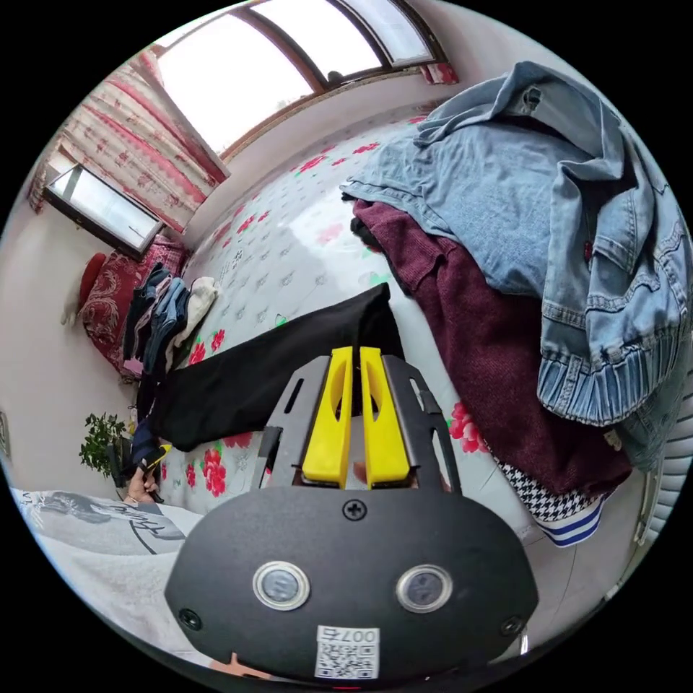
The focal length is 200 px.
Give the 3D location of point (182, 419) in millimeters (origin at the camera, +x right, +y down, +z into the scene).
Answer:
(-528, 213, 504)

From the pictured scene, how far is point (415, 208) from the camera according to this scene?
35.3 cm

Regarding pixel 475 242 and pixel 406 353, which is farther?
pixel 406 353

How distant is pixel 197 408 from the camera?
1.609 ft

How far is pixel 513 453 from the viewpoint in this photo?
0.564 feet

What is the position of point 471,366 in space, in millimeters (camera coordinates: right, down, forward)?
(156, 17, 226)

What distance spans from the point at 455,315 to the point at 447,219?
17.3 centimetres

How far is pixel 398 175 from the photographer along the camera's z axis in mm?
378

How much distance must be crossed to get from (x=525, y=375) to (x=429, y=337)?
0.148 metres

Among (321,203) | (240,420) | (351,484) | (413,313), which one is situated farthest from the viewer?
(321,203)

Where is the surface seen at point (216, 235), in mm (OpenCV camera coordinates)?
(-983, -879, 1184)

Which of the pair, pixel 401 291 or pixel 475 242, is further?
pixel 401 291

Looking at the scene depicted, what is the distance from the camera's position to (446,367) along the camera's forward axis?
26.1 centimetres

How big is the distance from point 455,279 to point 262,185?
1.642 meters

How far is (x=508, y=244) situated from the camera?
0.551 ft

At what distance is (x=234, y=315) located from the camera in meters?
0.585

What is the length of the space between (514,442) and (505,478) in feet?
0.191

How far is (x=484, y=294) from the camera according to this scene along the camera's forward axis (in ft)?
0.727

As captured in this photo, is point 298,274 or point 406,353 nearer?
point 406,353

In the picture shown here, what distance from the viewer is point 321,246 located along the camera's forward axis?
49.6cm

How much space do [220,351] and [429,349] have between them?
58.3cm

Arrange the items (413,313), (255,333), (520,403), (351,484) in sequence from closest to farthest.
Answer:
(520,403) < (351,484) < (413,313) < (255,333)

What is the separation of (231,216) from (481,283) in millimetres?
1712
